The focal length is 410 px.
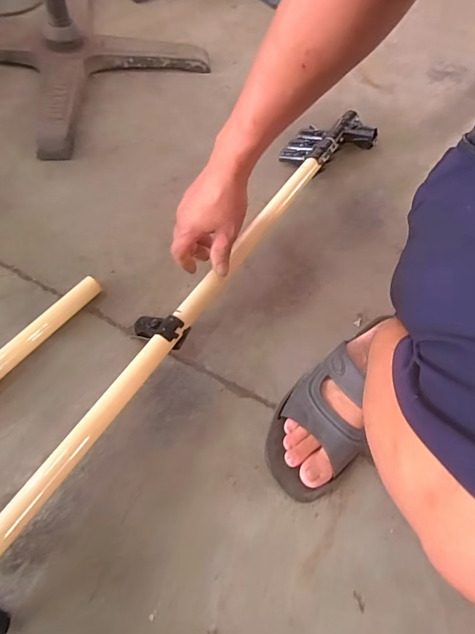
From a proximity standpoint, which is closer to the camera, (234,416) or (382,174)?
(234,416)

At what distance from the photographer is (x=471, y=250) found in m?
0.239

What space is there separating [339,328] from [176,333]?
0.794 ft

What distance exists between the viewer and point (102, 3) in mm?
909

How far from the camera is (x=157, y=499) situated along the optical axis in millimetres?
477

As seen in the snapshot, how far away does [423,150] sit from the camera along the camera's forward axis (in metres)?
0.787

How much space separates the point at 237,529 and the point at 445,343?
0.376 m

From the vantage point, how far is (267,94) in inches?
14.96

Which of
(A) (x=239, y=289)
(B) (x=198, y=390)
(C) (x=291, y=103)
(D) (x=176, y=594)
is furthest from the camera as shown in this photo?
(A) (x=239, y=289)

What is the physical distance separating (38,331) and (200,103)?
1.737 feet

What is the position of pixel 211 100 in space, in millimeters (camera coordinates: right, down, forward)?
(-50, -420, 795)

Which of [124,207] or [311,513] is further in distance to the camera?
[124,207]

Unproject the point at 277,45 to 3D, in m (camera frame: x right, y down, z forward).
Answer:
(0.034, -0.232, 0.350)

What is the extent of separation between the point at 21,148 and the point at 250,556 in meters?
0.727

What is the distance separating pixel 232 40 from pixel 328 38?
0.660 metres

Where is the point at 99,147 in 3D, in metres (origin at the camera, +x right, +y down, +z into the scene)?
(-0.244, -0.299, 0.724)

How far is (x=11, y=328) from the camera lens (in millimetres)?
568

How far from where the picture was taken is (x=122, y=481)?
0.481 meters

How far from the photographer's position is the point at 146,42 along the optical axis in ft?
2.699

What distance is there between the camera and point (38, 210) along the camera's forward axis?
0.665 metres

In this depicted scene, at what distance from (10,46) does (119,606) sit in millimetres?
964

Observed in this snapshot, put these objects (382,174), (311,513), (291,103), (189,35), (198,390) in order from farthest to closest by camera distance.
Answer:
(189,35), (382,174), (198,390), (311,513), (291,103)

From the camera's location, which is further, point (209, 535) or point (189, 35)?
point (189, 35)
